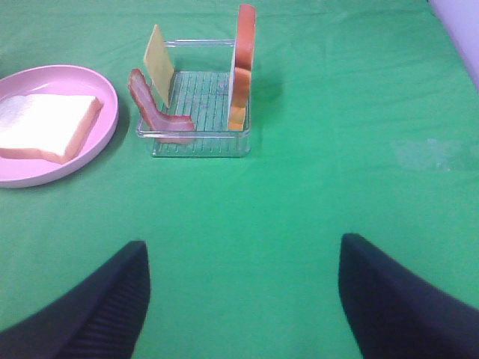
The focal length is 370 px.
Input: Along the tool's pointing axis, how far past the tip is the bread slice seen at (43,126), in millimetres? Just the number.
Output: 359
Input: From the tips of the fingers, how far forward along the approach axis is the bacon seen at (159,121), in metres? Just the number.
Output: 0.359
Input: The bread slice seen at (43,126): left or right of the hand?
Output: left
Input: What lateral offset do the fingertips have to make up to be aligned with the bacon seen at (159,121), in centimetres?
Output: left by 9.4
